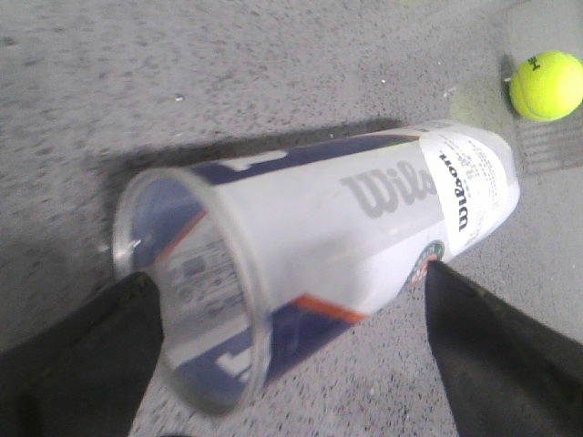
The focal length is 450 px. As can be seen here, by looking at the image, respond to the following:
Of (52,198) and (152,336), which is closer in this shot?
(152,336)

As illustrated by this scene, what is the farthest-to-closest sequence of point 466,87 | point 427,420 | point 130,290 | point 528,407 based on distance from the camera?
point 466,87 → point 427,420 → point 130,290 → point 528,407

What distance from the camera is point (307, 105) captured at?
0.240 meters

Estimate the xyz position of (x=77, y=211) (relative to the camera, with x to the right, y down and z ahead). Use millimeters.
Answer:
(-73, 5, 154)

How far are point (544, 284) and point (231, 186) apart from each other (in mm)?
411

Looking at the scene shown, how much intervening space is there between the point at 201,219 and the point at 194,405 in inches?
2.45

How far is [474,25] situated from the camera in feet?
1.331

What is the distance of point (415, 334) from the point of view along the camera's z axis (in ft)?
0.906

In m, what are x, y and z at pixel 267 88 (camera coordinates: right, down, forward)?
(-0.012, -0.054, 0.221)

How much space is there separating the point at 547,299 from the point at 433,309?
395mm

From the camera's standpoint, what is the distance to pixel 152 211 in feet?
0.536

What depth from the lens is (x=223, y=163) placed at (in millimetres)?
139

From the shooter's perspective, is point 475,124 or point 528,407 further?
point 475,124

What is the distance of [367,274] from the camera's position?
141 millimetres

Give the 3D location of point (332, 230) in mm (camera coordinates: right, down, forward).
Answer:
(12, 10, 135)

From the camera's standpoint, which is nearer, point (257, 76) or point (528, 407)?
point (528, 407)

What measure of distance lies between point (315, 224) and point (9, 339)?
98 mm

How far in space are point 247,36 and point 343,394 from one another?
0.184 m

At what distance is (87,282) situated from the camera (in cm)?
15.2

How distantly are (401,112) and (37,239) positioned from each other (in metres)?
0.233

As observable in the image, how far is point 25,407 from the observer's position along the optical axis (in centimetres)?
6.1

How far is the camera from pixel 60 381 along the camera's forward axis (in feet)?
0.225

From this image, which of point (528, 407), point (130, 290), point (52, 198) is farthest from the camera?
point (52, 198)
